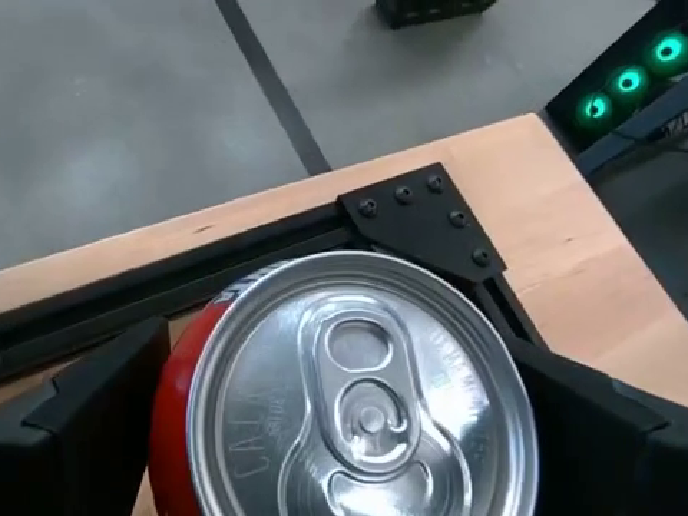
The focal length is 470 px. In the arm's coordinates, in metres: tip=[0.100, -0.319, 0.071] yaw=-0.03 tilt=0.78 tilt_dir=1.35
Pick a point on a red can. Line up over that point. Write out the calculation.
Red can: at (343, 387)
Where the gripper would land: (324, 337)
Error right in the picture ≈ -0.009 m (measured parallel to the ground, though from here the point appears right of the landing spot)
Error up in the picture ≈ -0.016 m
Picture right, in the arm's axes = (cos(yaw), sin(yaw)) = (cos(-0.03), sin(-0.03)) = (1.000, -0.030)
Picture up, in the arm's axes = (-sin(yaw), cos(yaw)) = (0.030, 1.000)
Move = error right × picture right + error up × picture up = -0.009 × (1.000, -0.030) + (-0.016) × (0.030, 1.000) = (-0.009, -0.016) m
Target = tip + move = (0.100, -0.319) + (-0.009, -0.016) = (0.091, -0.335) m
Distance to move = √((-0.009)² + (-0.016)²) = 0.018 m
Lined up already (within 0.02 m)? 0.018 < 0.02, so yes
